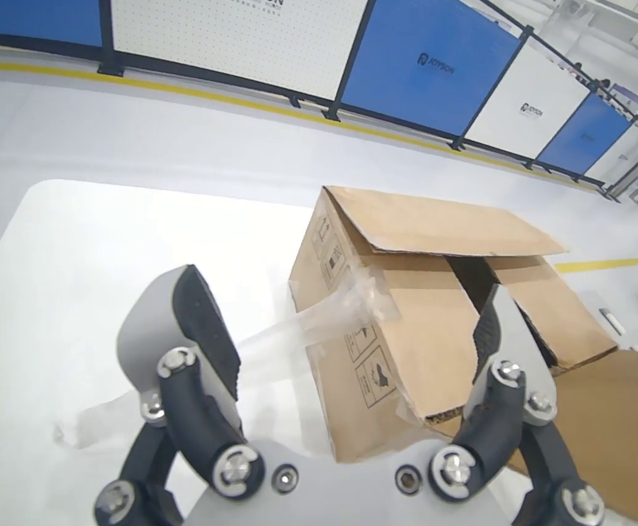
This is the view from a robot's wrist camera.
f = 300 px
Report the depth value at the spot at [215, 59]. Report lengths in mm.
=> 1869 millimetres
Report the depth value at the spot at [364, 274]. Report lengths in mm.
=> 237 millimetres
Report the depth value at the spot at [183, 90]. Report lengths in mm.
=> 1901 millimetres
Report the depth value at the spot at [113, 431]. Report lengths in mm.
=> 254 millimetres
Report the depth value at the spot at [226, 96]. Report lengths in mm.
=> 1984 millimetres
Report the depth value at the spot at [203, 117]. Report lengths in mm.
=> 1771 millimetres
